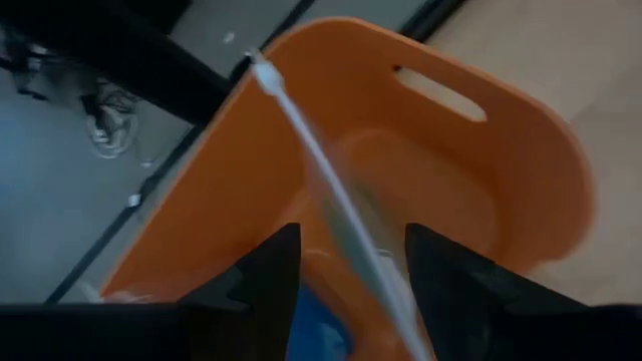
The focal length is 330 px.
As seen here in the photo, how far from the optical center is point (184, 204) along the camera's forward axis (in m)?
0.23

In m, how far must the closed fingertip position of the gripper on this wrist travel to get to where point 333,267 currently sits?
0.18

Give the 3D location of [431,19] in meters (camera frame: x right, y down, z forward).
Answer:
(0.095, -0.144, 0.283)

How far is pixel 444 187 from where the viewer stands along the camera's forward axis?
0.850 ft

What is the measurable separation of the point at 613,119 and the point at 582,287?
0.12 metres

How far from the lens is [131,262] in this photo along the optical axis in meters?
0.22

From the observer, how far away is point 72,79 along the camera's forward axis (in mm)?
2106

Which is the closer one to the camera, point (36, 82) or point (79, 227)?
point (79, 227)

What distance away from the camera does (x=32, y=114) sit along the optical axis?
2235 mm

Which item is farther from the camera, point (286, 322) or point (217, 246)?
point (217, 246)

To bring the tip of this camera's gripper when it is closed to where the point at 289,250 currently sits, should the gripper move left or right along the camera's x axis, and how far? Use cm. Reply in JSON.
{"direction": "left", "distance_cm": 1.9}

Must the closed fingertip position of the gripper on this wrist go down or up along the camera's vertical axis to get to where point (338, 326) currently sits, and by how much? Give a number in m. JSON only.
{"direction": "down", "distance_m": 0.087}

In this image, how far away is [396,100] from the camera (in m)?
0.23

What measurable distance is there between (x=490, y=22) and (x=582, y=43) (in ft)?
0.23

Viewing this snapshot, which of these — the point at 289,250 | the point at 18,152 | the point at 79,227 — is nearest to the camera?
the point at 289,250

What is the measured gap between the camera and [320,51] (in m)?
0.21

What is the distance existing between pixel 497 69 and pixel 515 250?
149mm

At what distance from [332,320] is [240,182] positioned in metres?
0.12

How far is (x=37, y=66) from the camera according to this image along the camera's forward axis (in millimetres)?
2096

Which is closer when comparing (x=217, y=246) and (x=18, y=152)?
(x=217, y=246)

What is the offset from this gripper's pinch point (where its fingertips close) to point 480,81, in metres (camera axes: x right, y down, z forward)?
(0.062, -0.066, 0.039)

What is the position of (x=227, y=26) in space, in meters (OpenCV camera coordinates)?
(-0.481, -0.787, 1.621)

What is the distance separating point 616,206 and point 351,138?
0.646 ft

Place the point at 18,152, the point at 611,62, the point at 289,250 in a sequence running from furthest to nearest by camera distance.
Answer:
the point at 18,152 > the point at 611,62 > the point at 289,250

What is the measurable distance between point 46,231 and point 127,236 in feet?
2.42

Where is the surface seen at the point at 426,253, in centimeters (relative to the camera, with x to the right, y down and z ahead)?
(2.8, 1.9, 8.6)

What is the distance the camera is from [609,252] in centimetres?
21.0
